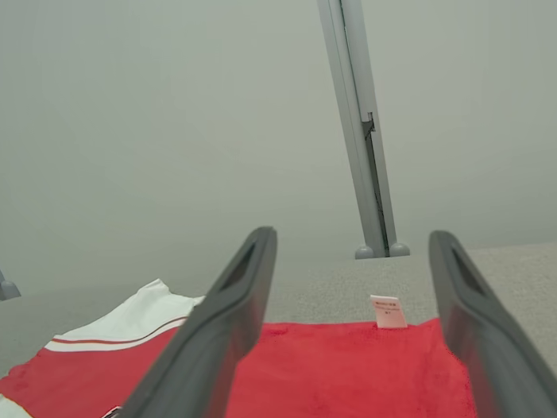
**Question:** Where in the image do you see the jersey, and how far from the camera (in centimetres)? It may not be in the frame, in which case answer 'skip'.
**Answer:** (343, 390), 26 cm

